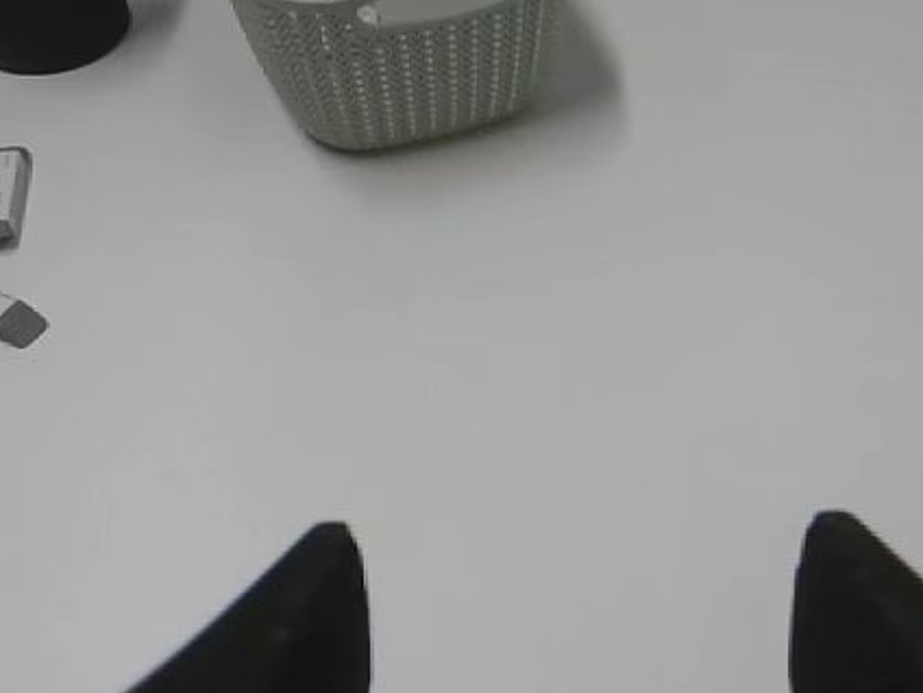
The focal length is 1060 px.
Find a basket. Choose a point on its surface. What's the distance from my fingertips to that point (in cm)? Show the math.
Where the fingertips would meet: at (589, 600), depth ≈ 12.1 cm
Basket: at (432, 46), depth ≈ 44.8 cm
Ahead = object depth − fingertip depth = 44.8 − 12.1 = 32.7 cm
Right of the fingertips ≈ -6.9 cm
Down from the fingertips ≈ -16.3 cm
Total distance = √(ahead² + right² + down²) = √(32.7² + (-6.9)² + (-16.3)²) = 37.2 cm
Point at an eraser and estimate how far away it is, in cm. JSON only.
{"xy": [7, 166], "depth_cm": 47.3}
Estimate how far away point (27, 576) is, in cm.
36.3
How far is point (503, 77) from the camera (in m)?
0.481
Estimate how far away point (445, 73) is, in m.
0.463
